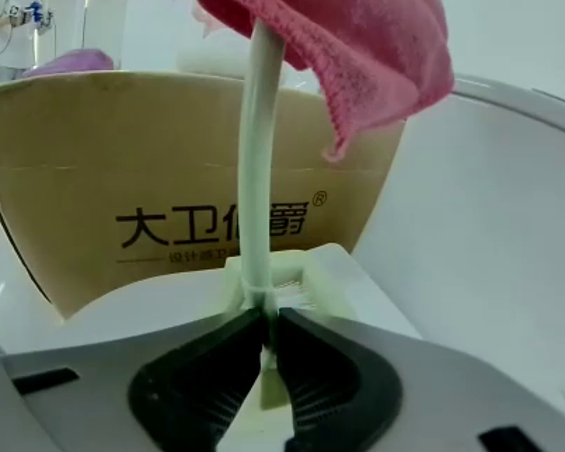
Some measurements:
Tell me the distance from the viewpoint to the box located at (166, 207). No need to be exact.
Around 0.31 metres
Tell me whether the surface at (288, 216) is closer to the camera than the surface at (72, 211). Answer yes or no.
No
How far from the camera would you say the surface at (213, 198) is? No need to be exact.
Around 0.34 metres
